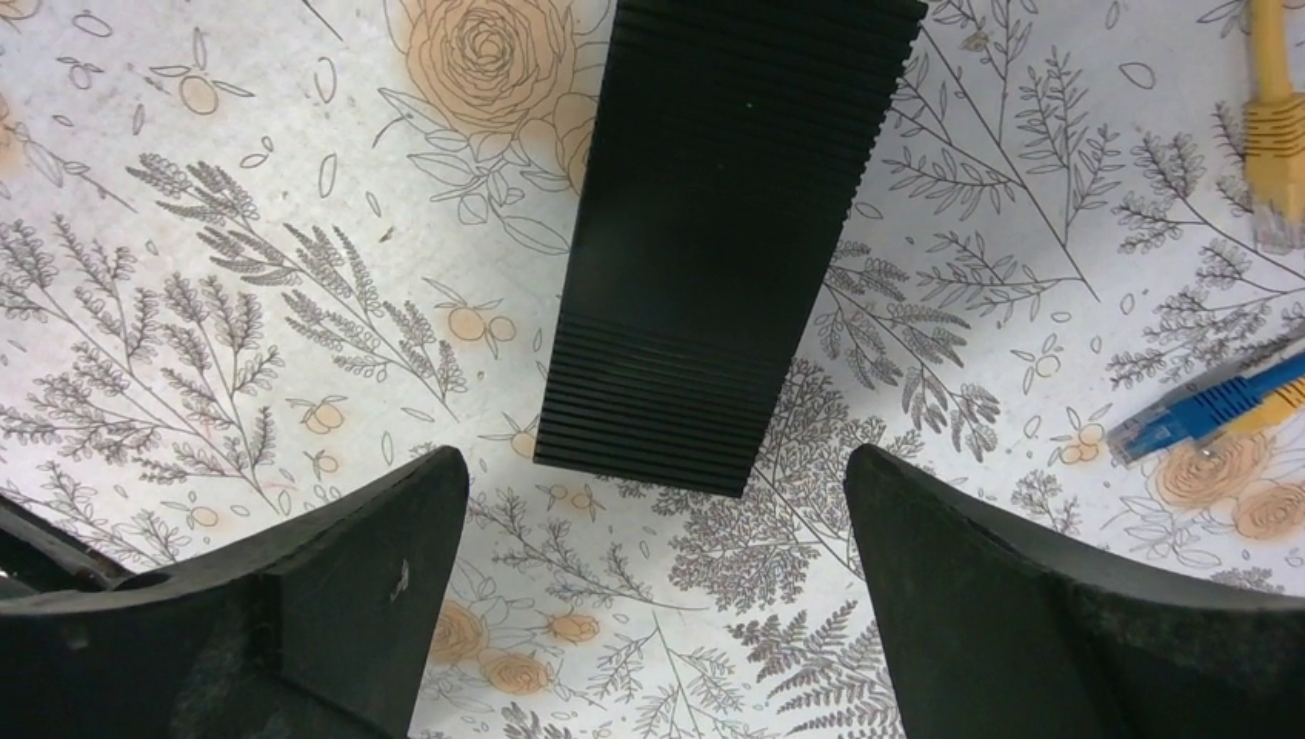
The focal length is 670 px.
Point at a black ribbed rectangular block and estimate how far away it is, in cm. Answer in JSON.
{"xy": [750, 83], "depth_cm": 14.9}
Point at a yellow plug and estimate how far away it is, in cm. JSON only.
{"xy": [1274, 111], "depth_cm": 17.2}
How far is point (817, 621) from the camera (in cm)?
27.6
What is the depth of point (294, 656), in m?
0.080
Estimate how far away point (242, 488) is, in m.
0.234
